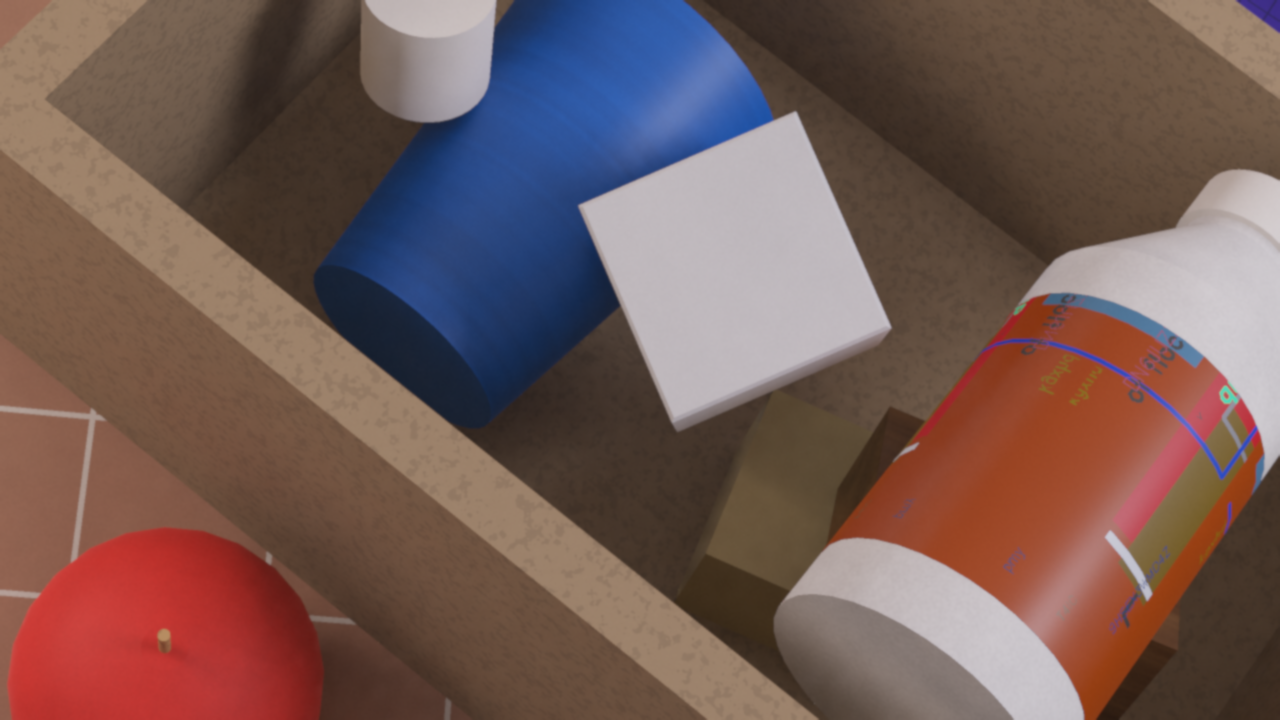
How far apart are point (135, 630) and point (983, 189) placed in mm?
247

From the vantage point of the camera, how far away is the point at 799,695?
1.912ft

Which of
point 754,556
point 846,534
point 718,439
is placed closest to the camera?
point 846,534

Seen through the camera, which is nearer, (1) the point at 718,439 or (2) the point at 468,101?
(2) the point at 468,101

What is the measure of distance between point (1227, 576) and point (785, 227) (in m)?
0.180

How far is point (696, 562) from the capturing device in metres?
0.565

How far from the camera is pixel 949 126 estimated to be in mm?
615

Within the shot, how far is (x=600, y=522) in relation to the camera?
590 mm

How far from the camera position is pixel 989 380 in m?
0.493

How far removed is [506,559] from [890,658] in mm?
76

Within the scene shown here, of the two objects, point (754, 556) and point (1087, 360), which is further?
point (754, 556)

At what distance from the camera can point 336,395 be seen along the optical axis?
18.41 inches

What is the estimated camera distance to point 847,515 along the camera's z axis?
0.534m

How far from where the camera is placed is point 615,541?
0.589 meters

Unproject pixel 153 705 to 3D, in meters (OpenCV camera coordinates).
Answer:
(-0.099, 0.070, 0.501)

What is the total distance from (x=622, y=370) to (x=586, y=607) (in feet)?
0.496

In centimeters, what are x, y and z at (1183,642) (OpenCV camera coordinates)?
(13.3, 6.9, 60.3)
